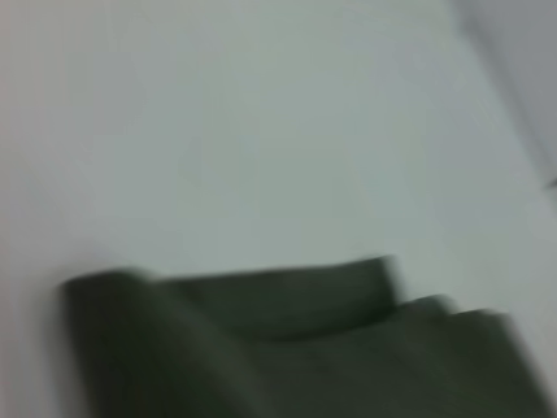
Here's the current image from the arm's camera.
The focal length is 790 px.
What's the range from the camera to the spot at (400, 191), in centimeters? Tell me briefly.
The spot at (400, 191) sits 47.3 cm from the camera.

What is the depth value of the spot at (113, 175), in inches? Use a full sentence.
The camera sees the spot at (113, 175) at a depth of 11.2 in.

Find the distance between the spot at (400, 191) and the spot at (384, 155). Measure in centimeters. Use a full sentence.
In the real scene, the spot at (400, 191) and the spot at (384, 155) are separated by 2.4 cm, point to point.

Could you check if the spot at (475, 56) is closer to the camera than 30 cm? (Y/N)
N

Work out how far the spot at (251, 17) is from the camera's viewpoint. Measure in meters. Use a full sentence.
Relative to the camera, the spot at (251, 17) sits at a depth of 0.418 m.

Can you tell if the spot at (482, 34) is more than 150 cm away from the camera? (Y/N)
N

